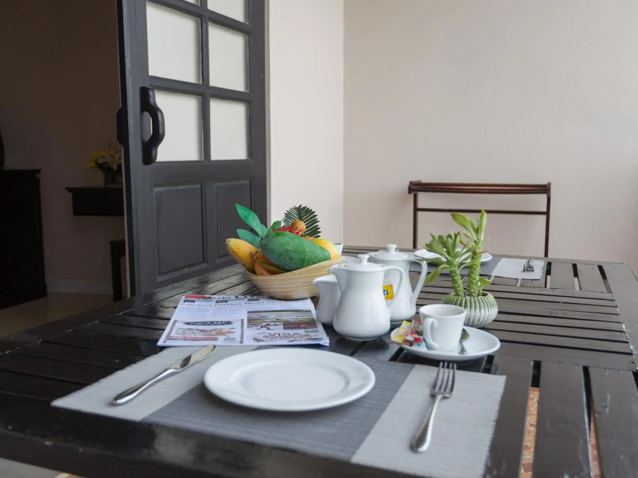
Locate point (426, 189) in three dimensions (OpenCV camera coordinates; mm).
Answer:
(641, -295, 3553)

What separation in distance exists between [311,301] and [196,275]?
1.32 m

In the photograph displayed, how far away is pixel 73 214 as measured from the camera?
12.0ft

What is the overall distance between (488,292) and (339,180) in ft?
8.67

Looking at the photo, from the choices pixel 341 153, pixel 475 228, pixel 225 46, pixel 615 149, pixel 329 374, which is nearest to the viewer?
pixel 329 374

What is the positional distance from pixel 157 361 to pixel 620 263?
142 cm

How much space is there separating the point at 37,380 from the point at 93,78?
134 inches

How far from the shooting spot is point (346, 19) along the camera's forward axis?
3797mm

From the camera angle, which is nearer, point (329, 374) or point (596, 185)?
point (329, 374)

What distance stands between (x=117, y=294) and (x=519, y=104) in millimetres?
2489

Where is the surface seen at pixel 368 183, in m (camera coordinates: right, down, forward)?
(0.32, -0.36, 3.87)

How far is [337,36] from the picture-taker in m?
3.74

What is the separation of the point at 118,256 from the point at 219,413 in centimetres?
267

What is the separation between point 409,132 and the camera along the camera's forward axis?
3.71 meters

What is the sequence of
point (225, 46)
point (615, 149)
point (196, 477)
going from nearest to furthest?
1. point (196, 477)
2. point (225, 46)
3. point (615, 149)

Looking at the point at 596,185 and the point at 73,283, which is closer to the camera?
the point at 596,185

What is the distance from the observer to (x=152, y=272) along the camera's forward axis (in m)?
2.15

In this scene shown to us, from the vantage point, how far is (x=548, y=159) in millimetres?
3431

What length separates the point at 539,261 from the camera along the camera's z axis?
1680mm

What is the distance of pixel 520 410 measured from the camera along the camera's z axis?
66cm

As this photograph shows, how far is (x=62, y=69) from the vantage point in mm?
3824

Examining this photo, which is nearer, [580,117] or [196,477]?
[196,477]

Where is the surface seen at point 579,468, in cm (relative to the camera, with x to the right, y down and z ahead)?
(24, 21, 54)
